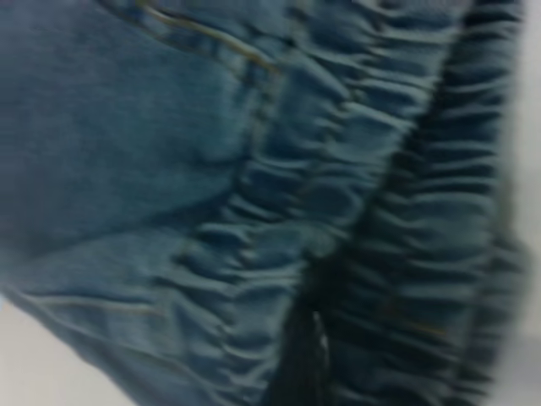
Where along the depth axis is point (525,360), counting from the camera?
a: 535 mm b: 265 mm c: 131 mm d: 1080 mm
c
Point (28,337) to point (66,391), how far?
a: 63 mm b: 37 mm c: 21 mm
b
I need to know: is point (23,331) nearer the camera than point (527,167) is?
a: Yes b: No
b
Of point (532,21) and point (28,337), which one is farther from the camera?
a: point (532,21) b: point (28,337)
b
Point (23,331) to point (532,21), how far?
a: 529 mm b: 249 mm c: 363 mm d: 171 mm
b
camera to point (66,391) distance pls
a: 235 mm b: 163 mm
a
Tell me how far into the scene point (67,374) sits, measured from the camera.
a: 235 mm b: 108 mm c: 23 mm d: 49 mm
a
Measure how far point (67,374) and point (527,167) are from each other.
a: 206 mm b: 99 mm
a
